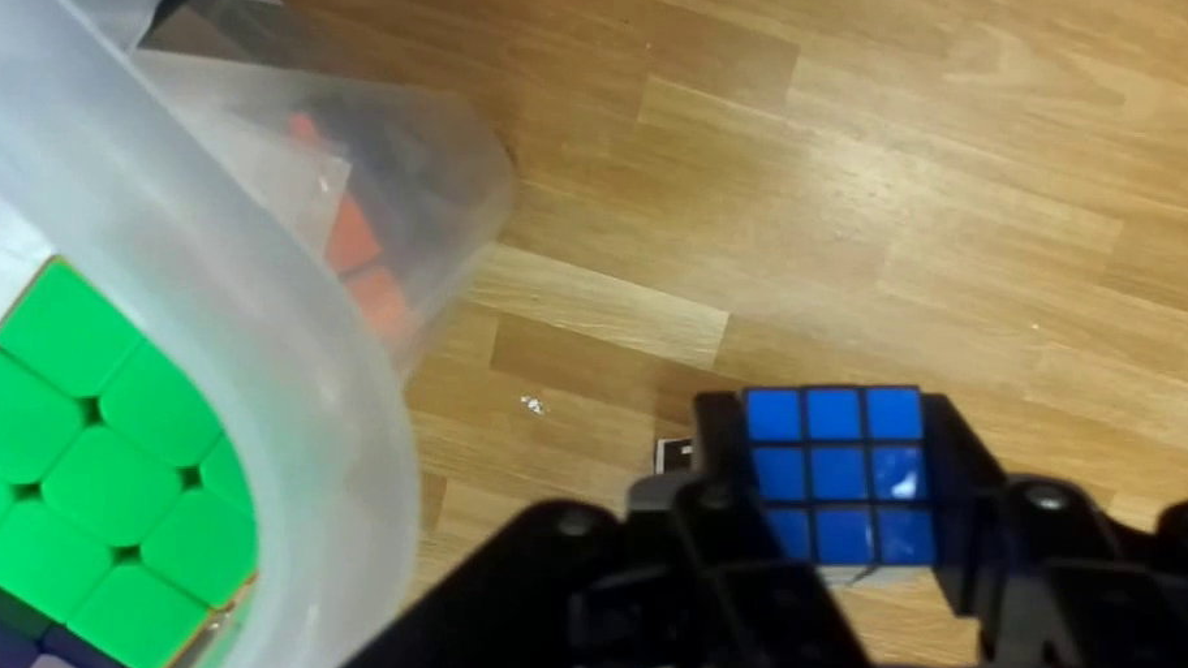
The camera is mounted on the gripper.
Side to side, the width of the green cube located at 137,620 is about 0.7 in.
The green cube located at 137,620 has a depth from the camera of 6.6 in.
